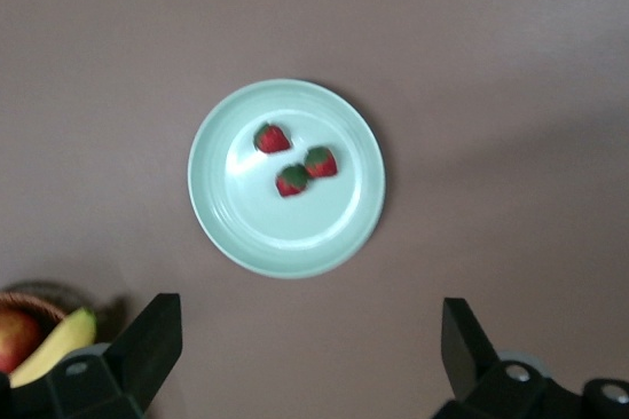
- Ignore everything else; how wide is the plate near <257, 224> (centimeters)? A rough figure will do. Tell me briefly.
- Around 20 cm across.
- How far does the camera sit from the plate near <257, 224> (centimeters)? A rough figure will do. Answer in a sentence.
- It's roughly 47 cm from the lens.
